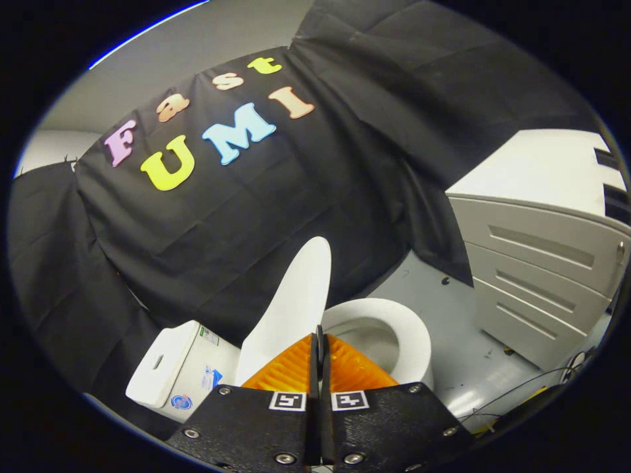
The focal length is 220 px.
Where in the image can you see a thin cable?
(521,387)

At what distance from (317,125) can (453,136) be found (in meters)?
0.772

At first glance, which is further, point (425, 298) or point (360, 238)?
point (360, 238)

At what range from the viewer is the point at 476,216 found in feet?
0.920

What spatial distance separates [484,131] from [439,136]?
0.224 m

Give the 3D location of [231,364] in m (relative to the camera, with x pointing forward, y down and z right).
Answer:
(0.411, 0.356, -0.212)

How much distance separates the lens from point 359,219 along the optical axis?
118.9 centimetres

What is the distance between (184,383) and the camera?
26.4 cm

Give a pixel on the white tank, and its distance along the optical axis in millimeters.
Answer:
[179, 365], 301 millimeters

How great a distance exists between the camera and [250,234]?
1.098m

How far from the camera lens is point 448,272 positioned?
86.7cm

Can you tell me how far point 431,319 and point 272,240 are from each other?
2.853ft

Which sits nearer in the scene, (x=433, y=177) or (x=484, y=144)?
(x=484, y=144)

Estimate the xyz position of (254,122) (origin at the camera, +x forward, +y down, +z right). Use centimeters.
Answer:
(108.2, -78.3, -37.1)

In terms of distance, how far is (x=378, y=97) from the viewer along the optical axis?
32.59 inches

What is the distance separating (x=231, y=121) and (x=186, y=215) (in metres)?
0.698

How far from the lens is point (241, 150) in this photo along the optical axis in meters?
1.085

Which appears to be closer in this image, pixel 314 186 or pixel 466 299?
pixel 466 299

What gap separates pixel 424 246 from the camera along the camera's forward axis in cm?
109.2

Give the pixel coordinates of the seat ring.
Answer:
[403,326]
